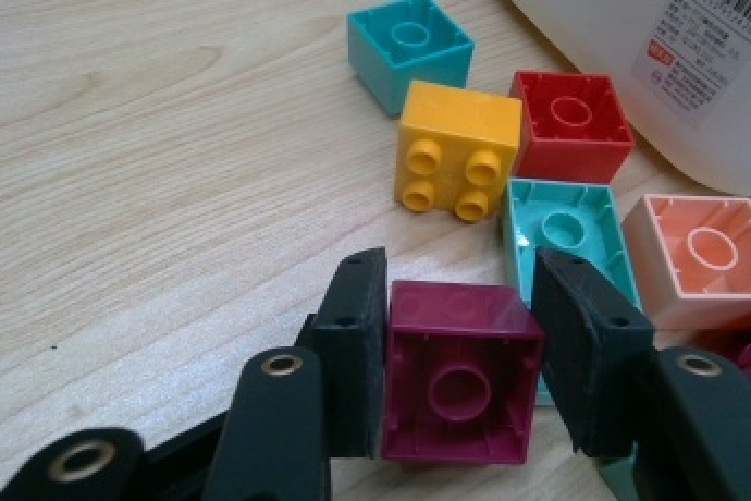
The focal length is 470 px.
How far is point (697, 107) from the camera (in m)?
0.136
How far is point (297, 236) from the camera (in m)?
0.138
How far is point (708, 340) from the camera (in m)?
0.132
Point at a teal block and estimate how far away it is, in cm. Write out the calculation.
Location: (408, 42)
Endpoints: (356, 71), (458, 28)
Size in the image = √((458 - 356)² + (71 - 28)²) = 111 px
Actual size ≈ 3.8 cm
Depth = focal length × actual size / size in the image = 470 × 3.8 / 111 = 16.1 cm
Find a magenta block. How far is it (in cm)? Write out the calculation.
Location: (482, 408)
Endpoints: (458, 461), (468, 287)
Size in the image = √((468 - 458)² + (461 - 287)²) = 174 px
Actual size ≈ 3.2 cm
Depth = focal length × actual size / size in the image = 470 × 3.2 / 174 = 8.6 cm
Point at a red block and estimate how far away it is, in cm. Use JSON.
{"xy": [577, 140], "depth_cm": 13.6}
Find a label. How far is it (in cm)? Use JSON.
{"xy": [710, 33], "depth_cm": 12.4}
